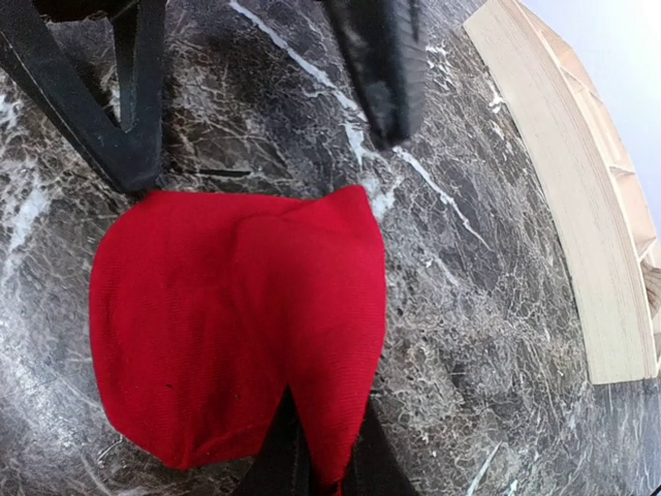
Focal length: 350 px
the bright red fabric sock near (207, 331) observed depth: 9 cm
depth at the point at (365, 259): 9 cm
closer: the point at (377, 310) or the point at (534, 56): the point at (377, 310)
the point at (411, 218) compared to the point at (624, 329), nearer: the point at (411, 218)
